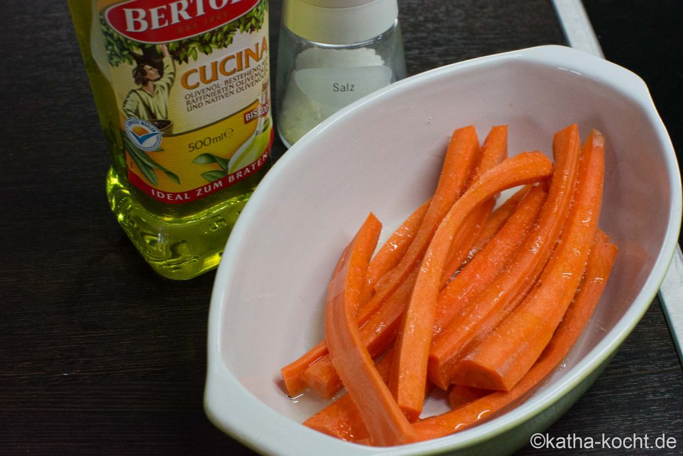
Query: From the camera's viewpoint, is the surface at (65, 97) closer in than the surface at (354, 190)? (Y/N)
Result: N
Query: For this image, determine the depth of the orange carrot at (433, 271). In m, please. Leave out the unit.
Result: 0.432
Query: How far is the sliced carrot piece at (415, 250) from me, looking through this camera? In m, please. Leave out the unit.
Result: 0.454
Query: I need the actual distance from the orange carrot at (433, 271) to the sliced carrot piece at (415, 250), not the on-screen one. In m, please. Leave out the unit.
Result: 0.024
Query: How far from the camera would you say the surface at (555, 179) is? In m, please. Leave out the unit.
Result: 0.467
